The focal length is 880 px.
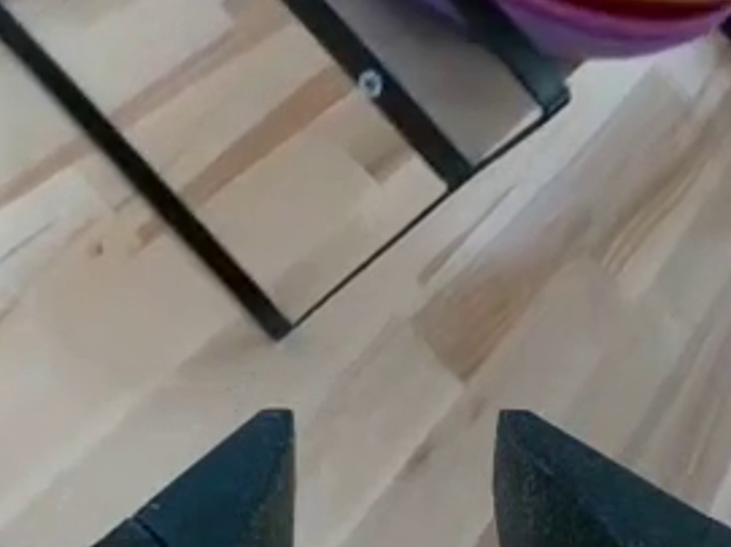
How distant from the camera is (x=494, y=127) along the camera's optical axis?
0.780 ft

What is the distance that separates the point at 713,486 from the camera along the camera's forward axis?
437mm

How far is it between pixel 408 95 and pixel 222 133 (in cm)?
16.7

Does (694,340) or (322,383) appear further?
(694,340)

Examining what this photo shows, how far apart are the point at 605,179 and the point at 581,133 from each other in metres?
0.030

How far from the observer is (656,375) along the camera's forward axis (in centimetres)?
45.1

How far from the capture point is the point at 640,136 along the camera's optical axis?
20.91 inches

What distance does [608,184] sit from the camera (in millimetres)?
497

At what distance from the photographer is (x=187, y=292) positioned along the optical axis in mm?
343

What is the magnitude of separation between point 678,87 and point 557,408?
0.878 feet

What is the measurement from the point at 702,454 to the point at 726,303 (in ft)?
0.333

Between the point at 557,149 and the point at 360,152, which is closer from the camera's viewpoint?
the point at 360,152

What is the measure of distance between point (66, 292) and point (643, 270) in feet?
1.008

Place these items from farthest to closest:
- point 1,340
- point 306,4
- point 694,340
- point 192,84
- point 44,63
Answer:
1. point 694,340
2. point 192,84
3. point 44,63
4. point 1,340
5. point 306,4

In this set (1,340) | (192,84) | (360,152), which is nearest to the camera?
(1,340)

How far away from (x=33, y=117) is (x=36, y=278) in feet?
0.231

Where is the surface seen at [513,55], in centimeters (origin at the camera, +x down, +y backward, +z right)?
(-5.1, -20.7, 3.4)

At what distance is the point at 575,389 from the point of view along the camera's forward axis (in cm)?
42.0

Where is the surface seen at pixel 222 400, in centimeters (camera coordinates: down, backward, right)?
(4.8, -33.1, -5.5)

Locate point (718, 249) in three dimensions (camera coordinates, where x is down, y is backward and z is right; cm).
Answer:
(-1.4, -52.0, 20.6)

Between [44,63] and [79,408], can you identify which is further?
[44,63]

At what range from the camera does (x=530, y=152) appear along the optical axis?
0.476 meters

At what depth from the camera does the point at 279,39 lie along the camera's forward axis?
0.422 meters
